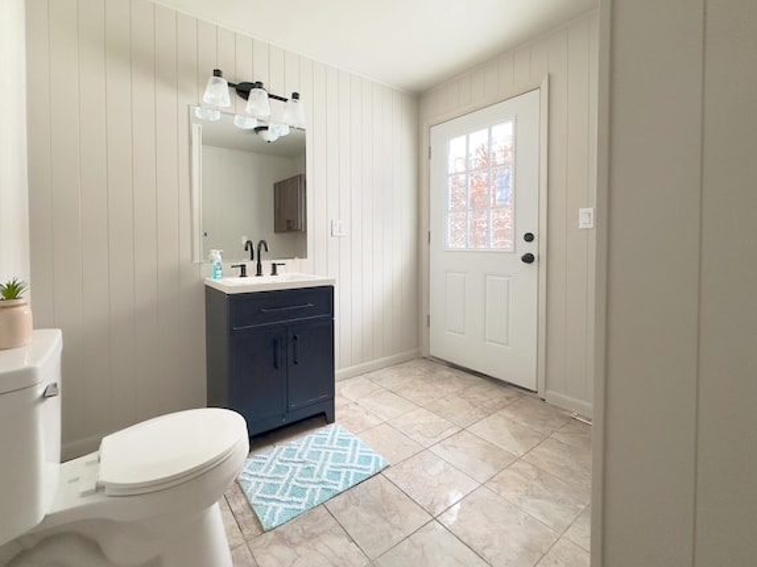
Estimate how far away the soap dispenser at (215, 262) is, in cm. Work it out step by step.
Endpoints: (215, 249), (217, 280)
True size ≈ 18.2 cm
Size in pixels = sqrt((217 - 215)^2 + (280 - 249)^2) = 31 px
Focal length ≈ 320 px
Distance = focal length * true size / size in pixels = 320 * 18.2 / 31 = 187.9 cm
